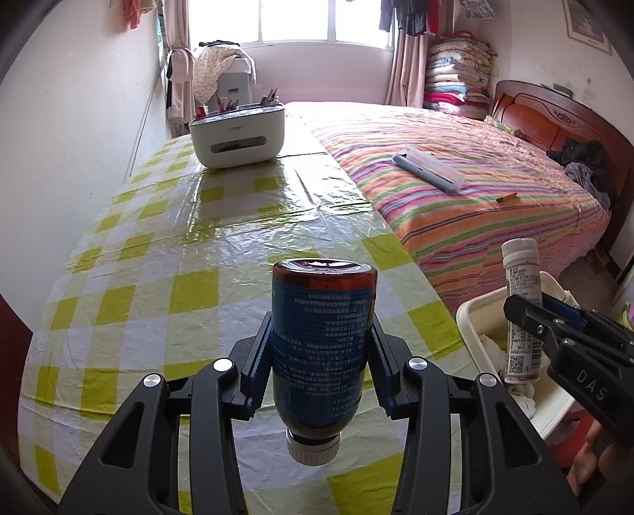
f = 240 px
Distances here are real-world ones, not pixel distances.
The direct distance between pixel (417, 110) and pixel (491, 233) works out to 1.37 m.
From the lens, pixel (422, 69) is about 1.91 m away.
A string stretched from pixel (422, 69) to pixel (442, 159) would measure 2.49 m.
